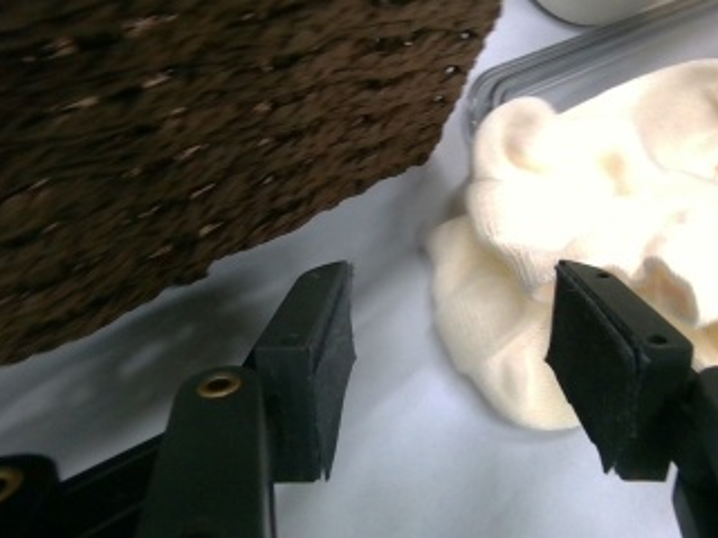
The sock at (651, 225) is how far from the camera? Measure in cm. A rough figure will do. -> 9
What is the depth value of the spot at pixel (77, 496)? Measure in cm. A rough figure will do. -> 6
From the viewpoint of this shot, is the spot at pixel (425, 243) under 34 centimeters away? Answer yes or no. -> Yes
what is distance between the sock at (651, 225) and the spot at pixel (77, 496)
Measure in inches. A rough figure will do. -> 4
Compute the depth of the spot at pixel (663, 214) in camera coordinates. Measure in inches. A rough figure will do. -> 4
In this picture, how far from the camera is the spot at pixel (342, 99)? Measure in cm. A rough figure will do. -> 11
